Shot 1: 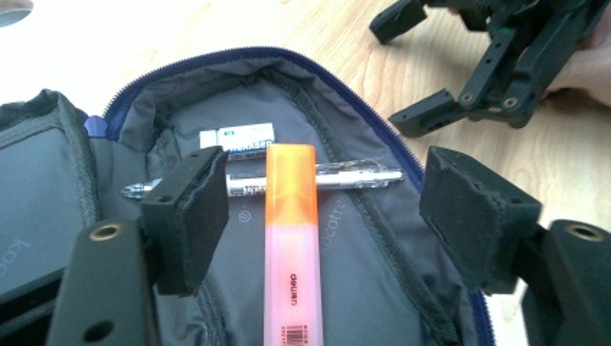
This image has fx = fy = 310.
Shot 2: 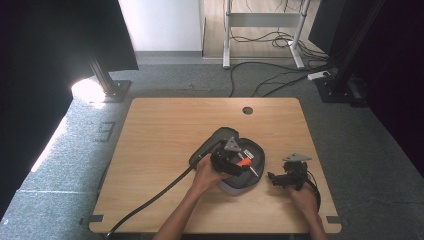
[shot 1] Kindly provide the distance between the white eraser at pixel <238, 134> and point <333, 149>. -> 5.7 cm.
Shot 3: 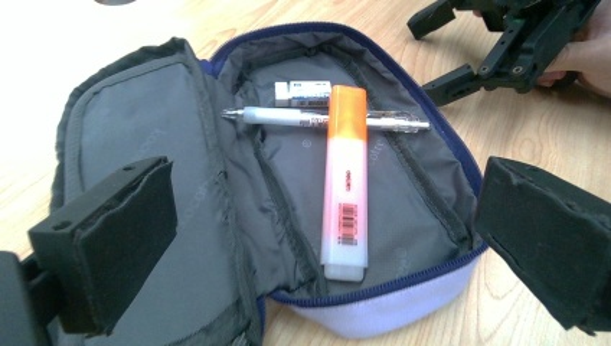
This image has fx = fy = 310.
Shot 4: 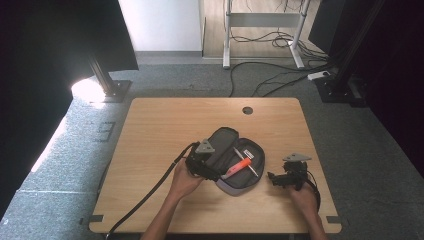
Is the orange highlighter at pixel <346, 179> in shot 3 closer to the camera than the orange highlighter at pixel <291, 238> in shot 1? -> No.
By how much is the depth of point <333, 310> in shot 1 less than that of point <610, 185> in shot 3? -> 8.5 cm.
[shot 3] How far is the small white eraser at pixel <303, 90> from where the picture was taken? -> 23.6 cm.
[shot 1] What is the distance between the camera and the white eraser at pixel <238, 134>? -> 18.2 cm.
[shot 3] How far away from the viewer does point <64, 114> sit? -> 21.3 cm.
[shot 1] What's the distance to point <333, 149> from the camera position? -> 18.8 cm.
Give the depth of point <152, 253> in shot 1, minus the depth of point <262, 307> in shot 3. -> -7.1 cm.
